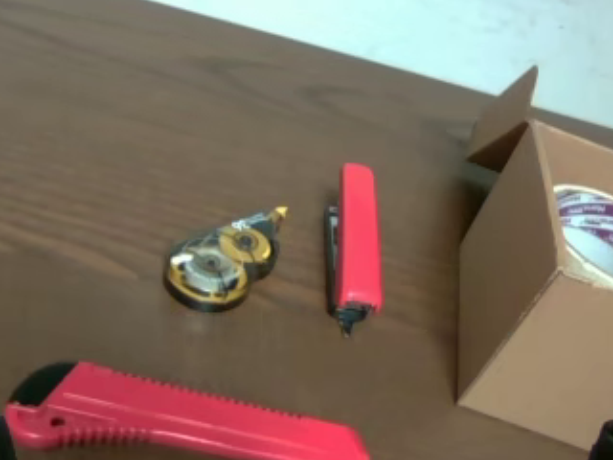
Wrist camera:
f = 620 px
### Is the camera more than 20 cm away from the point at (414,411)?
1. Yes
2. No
1. Yes

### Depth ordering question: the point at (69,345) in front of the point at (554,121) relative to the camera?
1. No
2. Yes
2. Yes

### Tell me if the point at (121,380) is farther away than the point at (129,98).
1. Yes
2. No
2. No

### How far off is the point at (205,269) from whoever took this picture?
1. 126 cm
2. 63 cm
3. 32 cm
3. 32 cm

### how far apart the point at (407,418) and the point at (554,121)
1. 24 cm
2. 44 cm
2. 44 cm

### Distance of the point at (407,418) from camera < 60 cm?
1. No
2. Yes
2. Yes

